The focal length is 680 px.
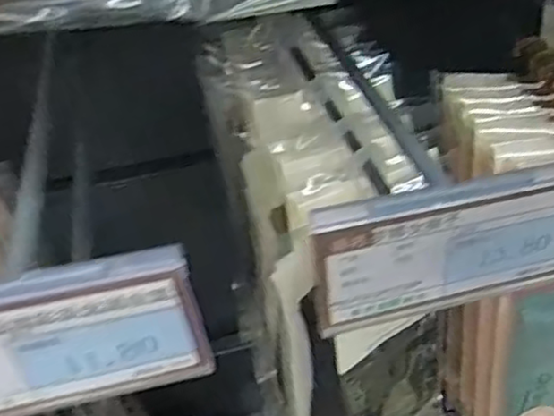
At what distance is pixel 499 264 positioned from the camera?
0.630ft

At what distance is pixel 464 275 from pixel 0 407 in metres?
0.127

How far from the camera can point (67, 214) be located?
41.9 cm

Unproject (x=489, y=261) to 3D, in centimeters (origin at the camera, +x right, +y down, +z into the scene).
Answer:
(6.1, 1.5, 19.0)

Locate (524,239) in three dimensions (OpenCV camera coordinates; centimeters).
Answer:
(7.0, 0.8, 18.7)

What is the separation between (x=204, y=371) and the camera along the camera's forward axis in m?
0.190

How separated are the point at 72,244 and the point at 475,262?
0.287m

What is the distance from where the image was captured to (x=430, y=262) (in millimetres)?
185

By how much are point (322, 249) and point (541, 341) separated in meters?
0.228

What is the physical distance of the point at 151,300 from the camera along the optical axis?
0.556ft

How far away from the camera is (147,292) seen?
169 mm

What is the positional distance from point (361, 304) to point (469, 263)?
3.3 centimetres

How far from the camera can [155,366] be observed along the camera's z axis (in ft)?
0.611

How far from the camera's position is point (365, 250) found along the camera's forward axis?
176mm

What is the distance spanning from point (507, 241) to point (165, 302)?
3.68 inches

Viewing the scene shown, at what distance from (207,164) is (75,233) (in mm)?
86

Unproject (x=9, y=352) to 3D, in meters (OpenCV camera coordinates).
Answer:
(-0.062, 0.035, 0.171)

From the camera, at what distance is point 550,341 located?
349mm
